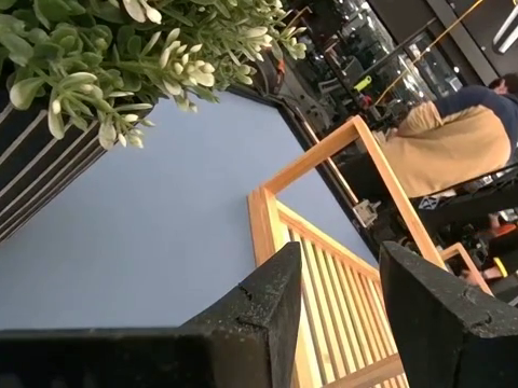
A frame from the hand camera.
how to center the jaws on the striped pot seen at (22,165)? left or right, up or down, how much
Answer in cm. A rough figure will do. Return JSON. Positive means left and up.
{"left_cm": 11, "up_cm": 2}

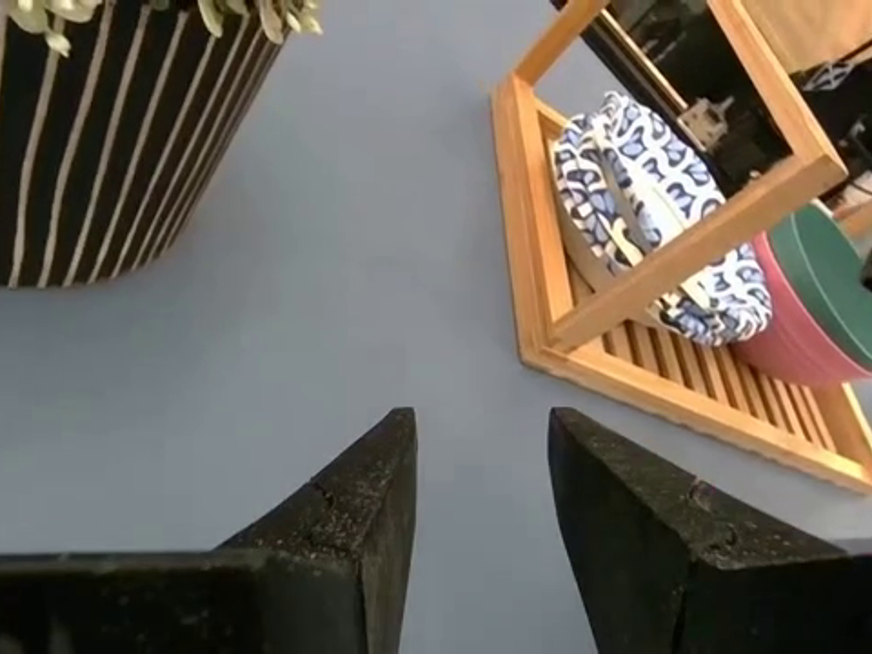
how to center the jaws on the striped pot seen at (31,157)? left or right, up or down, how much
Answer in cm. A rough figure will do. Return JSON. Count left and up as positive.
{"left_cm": 11, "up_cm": 5}

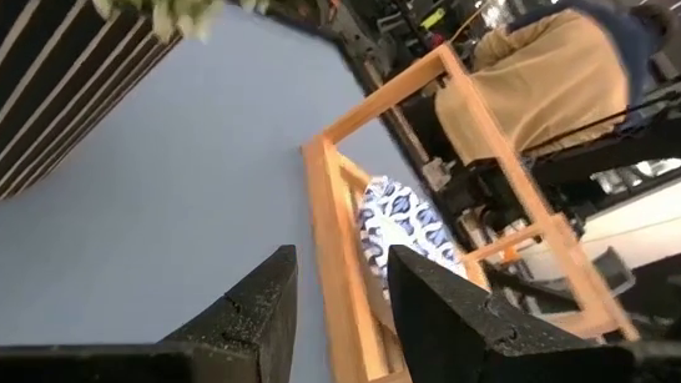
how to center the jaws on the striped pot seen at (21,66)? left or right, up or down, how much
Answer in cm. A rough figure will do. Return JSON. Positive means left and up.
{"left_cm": 9, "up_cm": 5}

